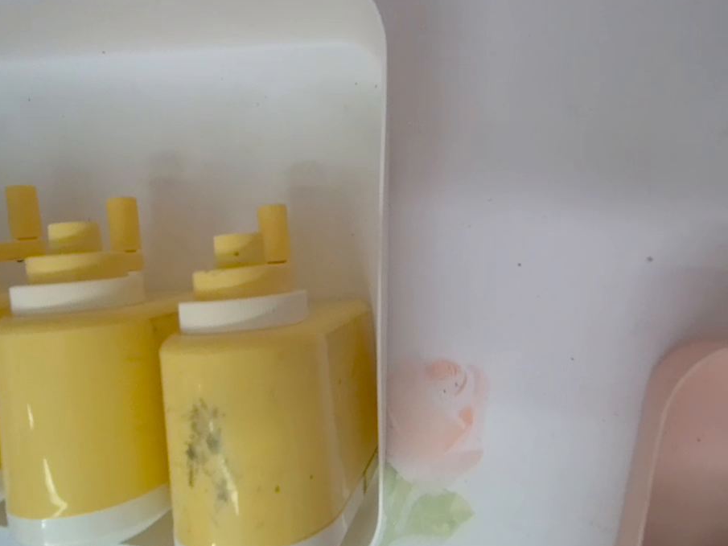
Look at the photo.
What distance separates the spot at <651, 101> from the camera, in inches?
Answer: 7.2 inches.
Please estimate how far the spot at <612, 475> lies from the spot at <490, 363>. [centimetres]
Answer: 5.8 centimetres.
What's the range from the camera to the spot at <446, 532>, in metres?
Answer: 0.212 metres.
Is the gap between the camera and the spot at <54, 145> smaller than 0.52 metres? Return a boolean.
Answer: True
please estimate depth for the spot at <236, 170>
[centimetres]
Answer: 22.1 centimetres.
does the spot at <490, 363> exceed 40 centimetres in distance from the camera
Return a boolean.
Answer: False
